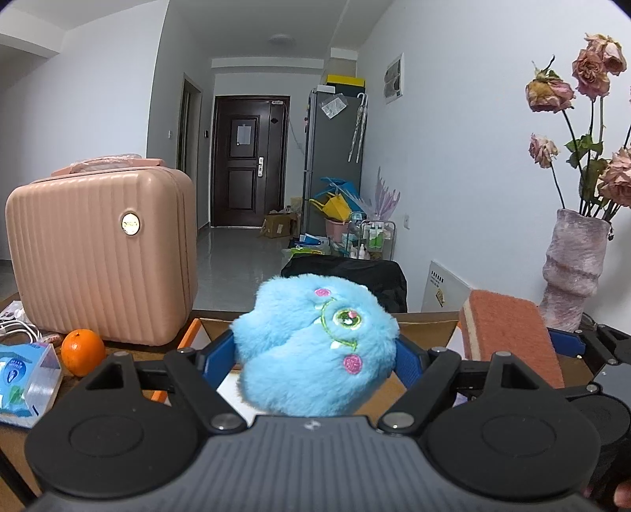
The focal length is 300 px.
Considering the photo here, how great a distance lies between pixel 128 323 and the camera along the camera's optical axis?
0.32 m

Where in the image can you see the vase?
[574,272]

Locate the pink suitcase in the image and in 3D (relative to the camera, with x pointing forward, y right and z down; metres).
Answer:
[101,256], at (0.287, -0.255, -0.008)

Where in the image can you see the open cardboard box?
(418, 320)

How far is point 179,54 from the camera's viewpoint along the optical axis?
2.26m

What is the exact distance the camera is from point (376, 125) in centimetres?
227.2

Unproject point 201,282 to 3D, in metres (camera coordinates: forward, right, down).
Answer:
(2.563, -1.030, 0.170)

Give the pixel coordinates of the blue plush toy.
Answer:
(316, 347)

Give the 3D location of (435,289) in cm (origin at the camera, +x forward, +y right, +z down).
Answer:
(134.3, 58.7, 12.4)

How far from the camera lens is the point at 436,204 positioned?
1.37 m

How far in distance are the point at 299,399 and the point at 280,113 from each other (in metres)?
4.59

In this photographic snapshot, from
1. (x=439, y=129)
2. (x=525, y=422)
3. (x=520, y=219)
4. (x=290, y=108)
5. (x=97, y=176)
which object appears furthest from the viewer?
(x=290, y=108)

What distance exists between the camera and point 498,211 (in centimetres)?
90.3

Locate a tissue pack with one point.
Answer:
(24,386)

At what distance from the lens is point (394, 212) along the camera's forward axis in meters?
1.94

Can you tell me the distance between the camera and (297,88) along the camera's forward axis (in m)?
3.88

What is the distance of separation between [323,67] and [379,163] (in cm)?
239.1

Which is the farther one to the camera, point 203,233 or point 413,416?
point 203,233

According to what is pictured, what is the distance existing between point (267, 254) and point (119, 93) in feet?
7.92

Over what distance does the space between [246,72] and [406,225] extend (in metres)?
3.65

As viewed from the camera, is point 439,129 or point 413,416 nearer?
point 413,416

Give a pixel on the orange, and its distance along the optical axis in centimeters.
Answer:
(83, 351), 25.4 centimeters

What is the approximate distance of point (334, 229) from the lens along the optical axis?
2.56 meters
